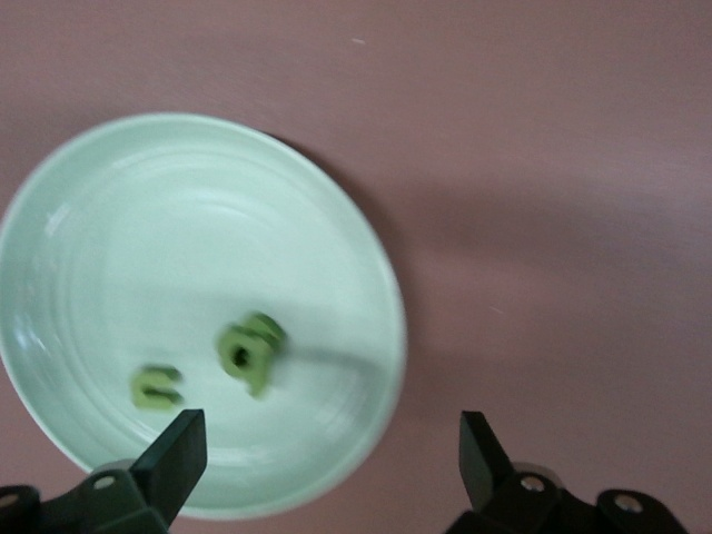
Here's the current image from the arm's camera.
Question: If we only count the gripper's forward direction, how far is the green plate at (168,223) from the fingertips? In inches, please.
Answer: 2.1 in.

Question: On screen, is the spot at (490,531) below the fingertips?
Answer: Yes.

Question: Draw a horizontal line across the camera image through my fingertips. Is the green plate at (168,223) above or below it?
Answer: In the camera image, the green plate at (168,223) is above the fingertips.

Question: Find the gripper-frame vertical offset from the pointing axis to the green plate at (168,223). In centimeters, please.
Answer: Go 8.2 cm up.

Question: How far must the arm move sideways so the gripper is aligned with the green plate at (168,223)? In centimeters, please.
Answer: For the green plate at (168,223): 8.3 cm left.

